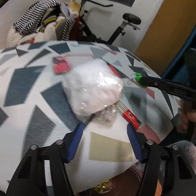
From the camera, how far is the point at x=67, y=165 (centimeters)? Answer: Estimated at 10.9 cm.
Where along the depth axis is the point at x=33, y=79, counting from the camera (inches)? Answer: About 7.7 in.
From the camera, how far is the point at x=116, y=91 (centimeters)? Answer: Somewhere near 14.8 cm.
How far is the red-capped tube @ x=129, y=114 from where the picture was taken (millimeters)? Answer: 194 mm.
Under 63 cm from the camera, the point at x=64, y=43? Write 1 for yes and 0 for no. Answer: 1
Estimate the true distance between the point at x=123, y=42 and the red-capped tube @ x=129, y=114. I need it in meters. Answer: Around 1.195 m.
